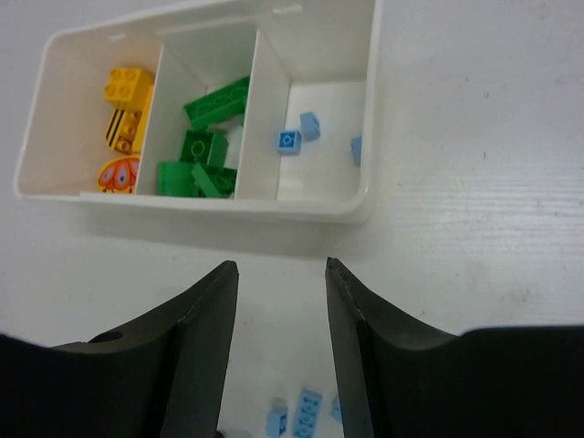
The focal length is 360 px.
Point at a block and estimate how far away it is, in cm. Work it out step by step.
Position in the image: (308, 122)
Endpoints: (310, 111), (310, 140)
Apparent size = 140 - 111 = 29 px
Real size ≈ 2.2 cm
Distance from the camera = focal length * real size / apparent size = 360 * 2.2 / 29 = 27.3 cm
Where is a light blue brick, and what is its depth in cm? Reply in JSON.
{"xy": [276, 419], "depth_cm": 25.4}
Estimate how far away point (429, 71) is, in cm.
27.3
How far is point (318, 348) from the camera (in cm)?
26.7
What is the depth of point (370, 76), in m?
0.19
